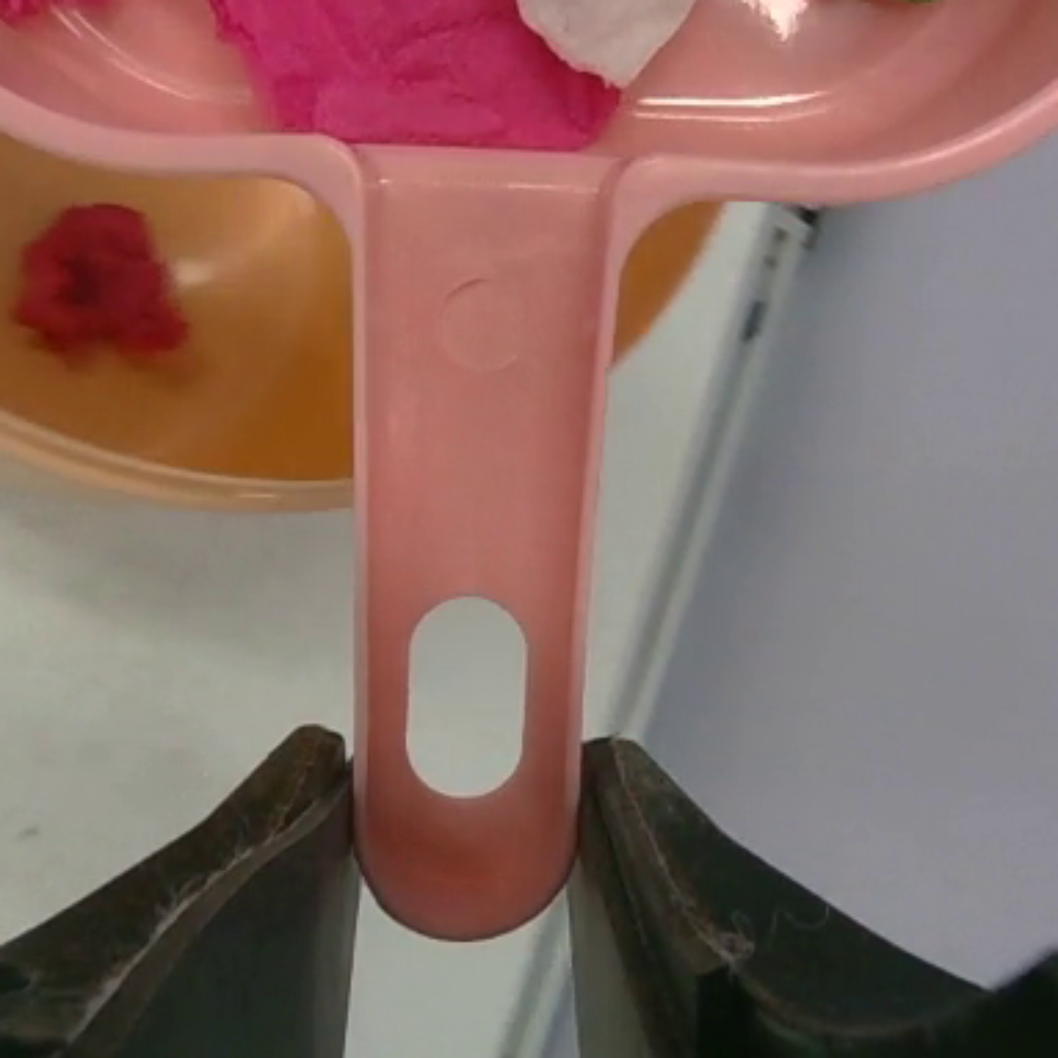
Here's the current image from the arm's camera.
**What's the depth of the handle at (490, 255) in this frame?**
11.7 cm.

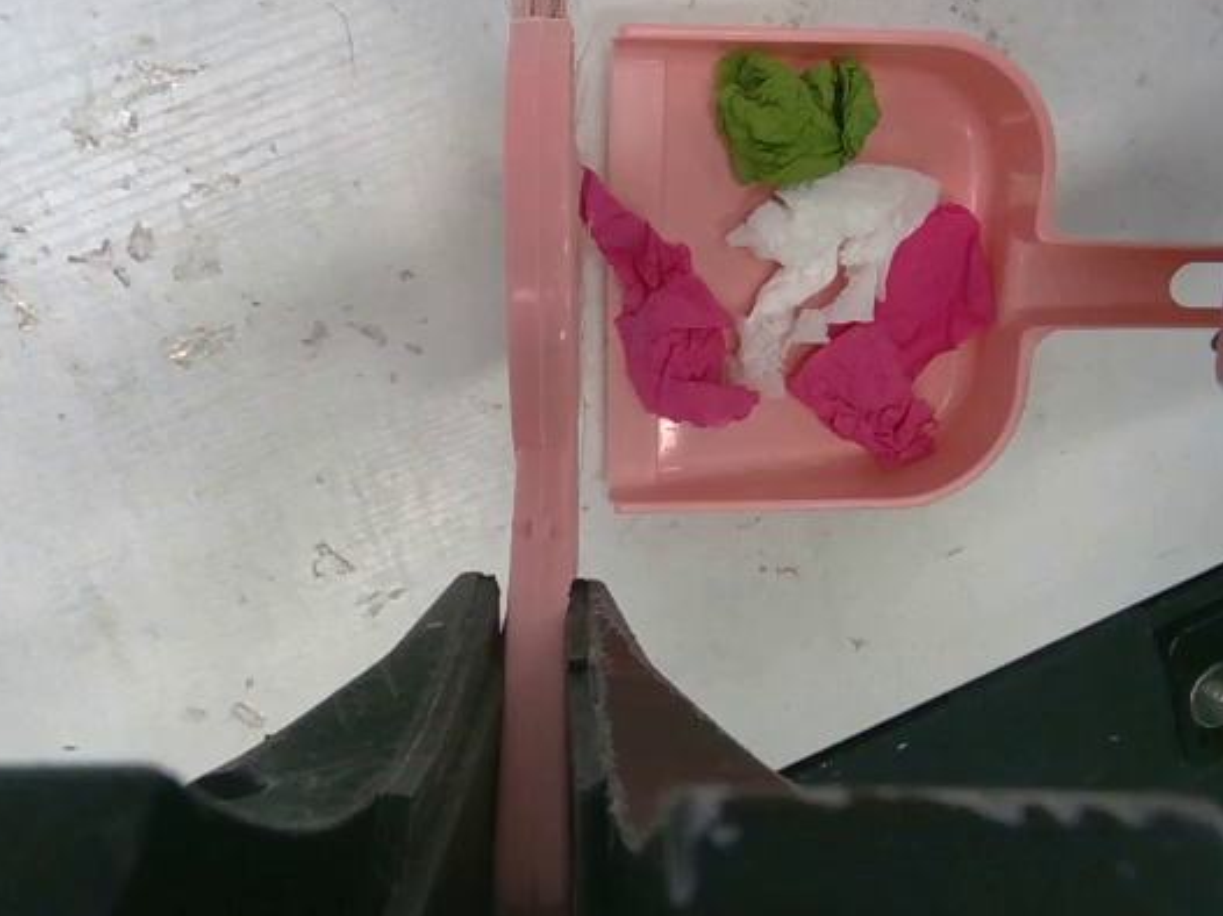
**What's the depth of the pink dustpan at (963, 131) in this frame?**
31.0 cm.

